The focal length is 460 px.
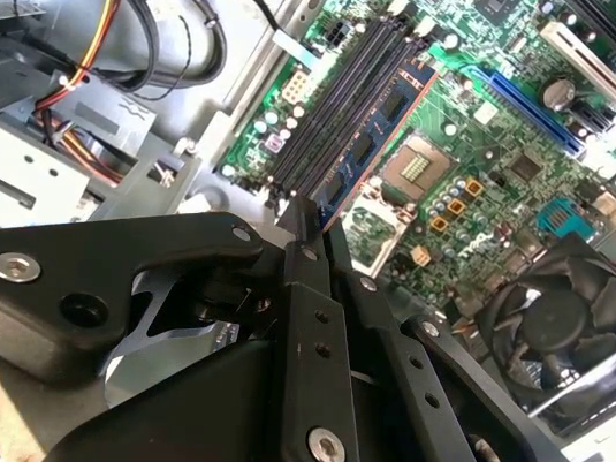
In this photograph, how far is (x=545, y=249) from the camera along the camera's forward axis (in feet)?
1.077

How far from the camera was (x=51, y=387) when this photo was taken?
64mm

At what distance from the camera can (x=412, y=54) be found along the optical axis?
0.292 m

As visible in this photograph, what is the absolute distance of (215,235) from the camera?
4.08 inches

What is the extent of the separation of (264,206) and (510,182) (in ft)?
0.613

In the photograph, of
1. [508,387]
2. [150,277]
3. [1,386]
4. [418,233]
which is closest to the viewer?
[1,386]

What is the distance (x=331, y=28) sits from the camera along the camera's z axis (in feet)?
0.945

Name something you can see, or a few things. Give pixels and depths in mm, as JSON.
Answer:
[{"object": "ram", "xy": [375, 137], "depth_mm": 154}]

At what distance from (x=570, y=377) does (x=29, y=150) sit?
0.961ft

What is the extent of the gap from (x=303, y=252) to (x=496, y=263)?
30.1cm

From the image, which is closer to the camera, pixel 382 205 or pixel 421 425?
pixel 421 425

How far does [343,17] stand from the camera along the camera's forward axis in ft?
0.936

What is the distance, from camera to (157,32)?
276mm

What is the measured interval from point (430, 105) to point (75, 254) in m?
0.282

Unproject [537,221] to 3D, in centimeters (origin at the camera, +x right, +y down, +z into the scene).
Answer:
(17.8, -0.7, 35.7)

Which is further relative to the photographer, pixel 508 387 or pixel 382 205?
pixel 382 205

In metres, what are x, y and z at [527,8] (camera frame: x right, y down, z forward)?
(0.136, -0.137, 0.285)

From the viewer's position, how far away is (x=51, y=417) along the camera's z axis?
0.061 m
